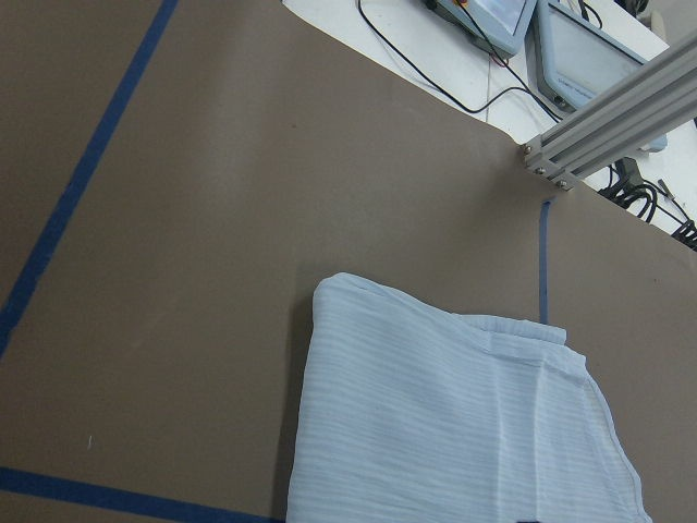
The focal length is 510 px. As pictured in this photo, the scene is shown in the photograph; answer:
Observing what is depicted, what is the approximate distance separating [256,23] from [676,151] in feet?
2.950

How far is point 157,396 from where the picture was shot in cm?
29.2

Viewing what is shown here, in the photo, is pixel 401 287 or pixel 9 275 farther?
pixel 401 287

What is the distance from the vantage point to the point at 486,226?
1.579 ft

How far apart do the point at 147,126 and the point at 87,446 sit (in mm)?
206

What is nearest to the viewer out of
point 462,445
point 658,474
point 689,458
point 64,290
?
point 64,290

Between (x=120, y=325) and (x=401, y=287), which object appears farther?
(x=401, y=287)

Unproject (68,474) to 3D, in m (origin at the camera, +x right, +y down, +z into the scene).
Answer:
(-0.144, 0.108, 0.258)

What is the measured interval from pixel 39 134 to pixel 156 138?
0.069 meters

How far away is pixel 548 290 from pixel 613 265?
124 millimetres

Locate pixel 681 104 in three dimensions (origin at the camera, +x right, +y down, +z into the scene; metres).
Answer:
(0.282, -0.136, 0.428)

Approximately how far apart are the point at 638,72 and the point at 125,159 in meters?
0.423

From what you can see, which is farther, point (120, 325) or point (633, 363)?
point (633, 363)

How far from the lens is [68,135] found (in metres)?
0.318

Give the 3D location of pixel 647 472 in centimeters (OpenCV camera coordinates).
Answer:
(28.0, 19.5, 47.3)

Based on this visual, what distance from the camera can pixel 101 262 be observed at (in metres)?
0.302

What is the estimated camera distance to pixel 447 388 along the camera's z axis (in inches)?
15.42

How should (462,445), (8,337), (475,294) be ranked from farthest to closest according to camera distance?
(475,294)
(462,445)
(8,337)

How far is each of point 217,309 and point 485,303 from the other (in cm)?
23.7

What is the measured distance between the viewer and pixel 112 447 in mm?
272

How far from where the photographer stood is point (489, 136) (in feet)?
1.743

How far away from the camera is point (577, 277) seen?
0.524m

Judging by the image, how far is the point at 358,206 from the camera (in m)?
0.414
